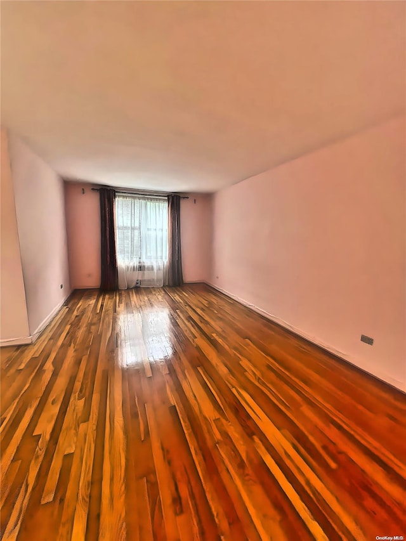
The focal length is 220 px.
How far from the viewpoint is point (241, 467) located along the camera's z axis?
125cm

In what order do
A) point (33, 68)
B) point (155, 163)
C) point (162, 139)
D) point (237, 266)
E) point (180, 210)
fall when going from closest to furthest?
point (33, 68) < point (162, 139) < point (155, 163) < point (237, 266) < point (180, 210)

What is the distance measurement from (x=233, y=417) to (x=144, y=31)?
2.37m

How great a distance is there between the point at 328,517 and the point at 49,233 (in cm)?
417

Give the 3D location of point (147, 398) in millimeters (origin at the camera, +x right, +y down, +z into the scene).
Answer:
(-448, 1035, 1772)

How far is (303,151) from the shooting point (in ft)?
8.71

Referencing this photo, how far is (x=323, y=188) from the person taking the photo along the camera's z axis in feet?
8.27

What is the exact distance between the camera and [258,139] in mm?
2328

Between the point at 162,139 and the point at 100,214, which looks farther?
the point at 100,214

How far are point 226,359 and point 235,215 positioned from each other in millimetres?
3005

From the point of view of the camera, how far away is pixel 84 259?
490 cm

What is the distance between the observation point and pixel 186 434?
1.45 metres

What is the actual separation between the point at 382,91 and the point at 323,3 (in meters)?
0.93

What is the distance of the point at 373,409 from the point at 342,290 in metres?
1.11

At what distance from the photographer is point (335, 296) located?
8.05 feet

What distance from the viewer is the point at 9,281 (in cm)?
242

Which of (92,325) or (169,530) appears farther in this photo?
(92,325)

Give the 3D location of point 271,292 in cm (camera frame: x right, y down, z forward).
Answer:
(109, 34, 347)

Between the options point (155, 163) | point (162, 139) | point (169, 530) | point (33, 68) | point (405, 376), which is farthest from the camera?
point (155, 163)

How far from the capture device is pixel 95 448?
4.43 feet

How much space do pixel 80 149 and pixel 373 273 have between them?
3.50 m

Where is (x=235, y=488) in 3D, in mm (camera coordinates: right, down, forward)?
(171, 1141, 1150)
